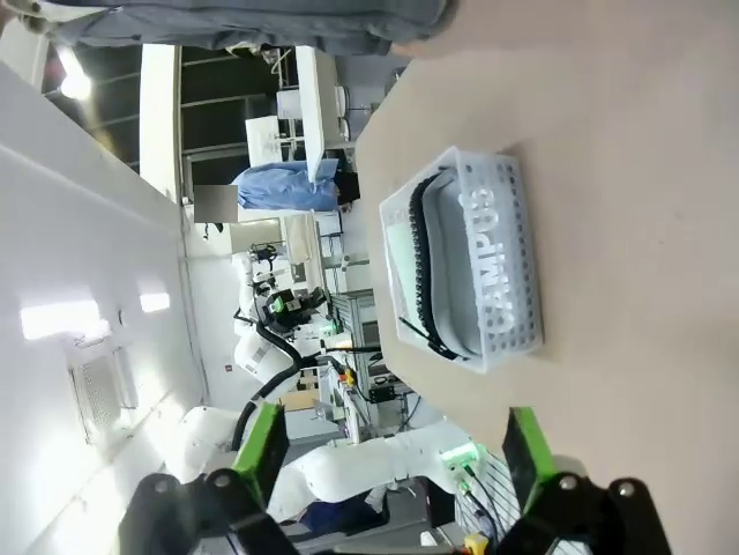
**between the basket near <502, 272> and the point at <703, 103> which is further from camera**
the basket near <502, 272>

**Tell me whether the point at <577, 200> is closer to the camera than the point at <173, 97>. Reply YES or NO.**
YES

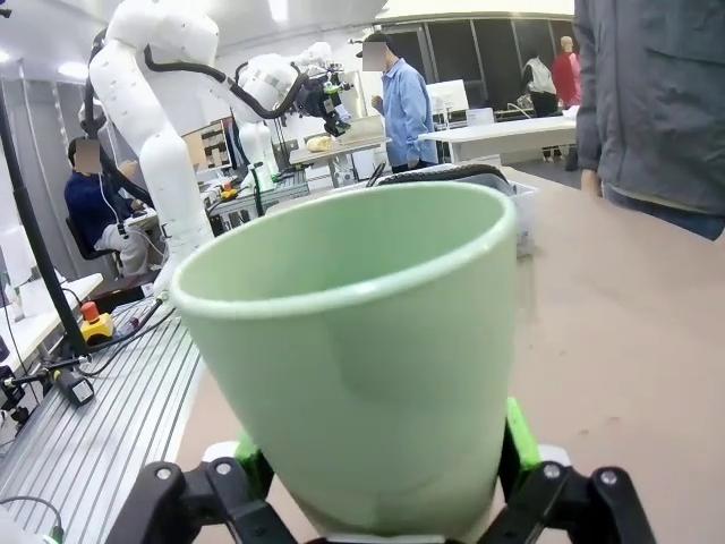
**between the cup near <350, 351> and the point at <403, 31> which is further from camera**
the point at <403, 31>

**Tell me whether the point at <117, 303> is closer to the camera than the point at <41, 456>. Reply YES or NO.**
NO

